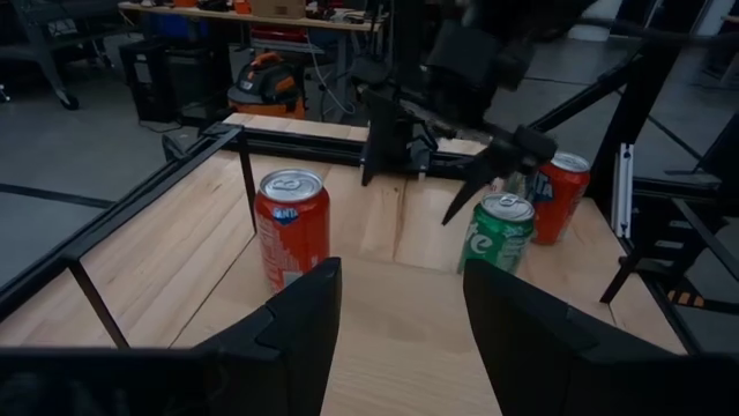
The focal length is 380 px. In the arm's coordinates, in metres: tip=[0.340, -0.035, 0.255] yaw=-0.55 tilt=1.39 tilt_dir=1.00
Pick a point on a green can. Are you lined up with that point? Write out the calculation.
Green can: pixel (498, 235)
Going straight down, the gripper lands: below the image
Error right in the image ≈ 0.130 m
Error up in the image ≈ 0.231 m
Image right, in the arm's axes = (cos(yaw), sin(yaw)) = (cos(-0.55), sin(-0.55)) = (0.853, -0.523)
Image up, in the arm's axes = (-sin(yaw), cos(yaw)) = (0.523, 0.853)
Move = error right × image right + error up × image up = 0.130 × (0.853, -0.523) + 0.231 × (0.523, 0.853) = (0.232, 0.129) m
Goal = tip + move = (0.340, -0.035) + (0.232, 0.129) = (0.572, 0.094) m
Distance to move = √(0.232² + 0.129²) = 0.265 m
Lined up (within 0.02 m)? 0.265 ≥ 0.02, so no
